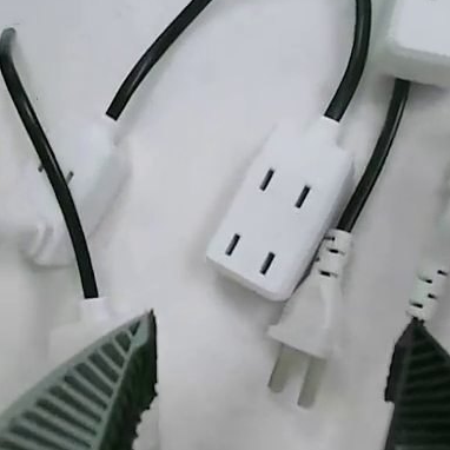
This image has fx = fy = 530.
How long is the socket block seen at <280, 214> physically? 5.3 cm
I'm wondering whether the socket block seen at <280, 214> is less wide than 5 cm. yes
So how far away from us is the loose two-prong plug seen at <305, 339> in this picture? 15.2 cm
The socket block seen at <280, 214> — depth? 15.3 cm
